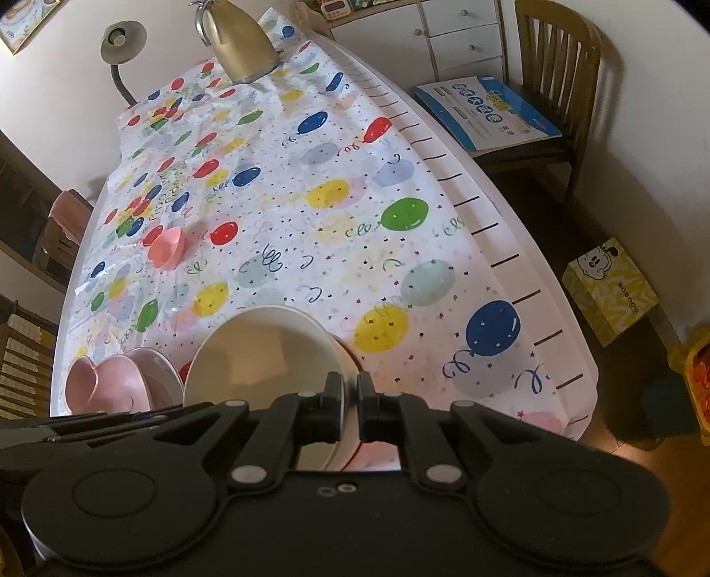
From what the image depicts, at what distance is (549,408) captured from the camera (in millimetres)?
194

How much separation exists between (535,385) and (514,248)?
12.1cm

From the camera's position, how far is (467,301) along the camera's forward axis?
0.824ft

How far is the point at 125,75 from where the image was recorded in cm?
78.7

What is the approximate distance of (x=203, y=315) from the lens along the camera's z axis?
1.136 ft

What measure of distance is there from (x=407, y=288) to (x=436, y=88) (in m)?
0.931

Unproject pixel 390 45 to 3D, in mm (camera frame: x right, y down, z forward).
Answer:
(126, -777, 777)

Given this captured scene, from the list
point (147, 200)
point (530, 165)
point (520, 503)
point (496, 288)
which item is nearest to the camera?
point (520, 503)

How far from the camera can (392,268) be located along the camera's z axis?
0.962 feet

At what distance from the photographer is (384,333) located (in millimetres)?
268

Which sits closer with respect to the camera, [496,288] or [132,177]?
[496,288]

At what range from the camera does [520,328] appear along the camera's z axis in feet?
0.736

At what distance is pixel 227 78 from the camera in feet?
2.404

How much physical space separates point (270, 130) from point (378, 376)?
44.5 centimetres

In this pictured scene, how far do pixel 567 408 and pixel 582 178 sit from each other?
0.990 m

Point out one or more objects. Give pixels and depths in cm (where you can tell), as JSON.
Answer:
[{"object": "desk lamp", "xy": [119, 48]}, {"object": "white drawer cabinet", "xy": [463, 35], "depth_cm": 77.2}, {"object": "yellow carton", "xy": [610, 291], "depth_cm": 76.2}, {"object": "gold kettle", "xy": [242, 45], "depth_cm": 58.5}]

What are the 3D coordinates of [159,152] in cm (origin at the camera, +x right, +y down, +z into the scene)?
(-46.4, -36.8, 65.7)

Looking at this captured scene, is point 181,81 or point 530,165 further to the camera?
point 181,81
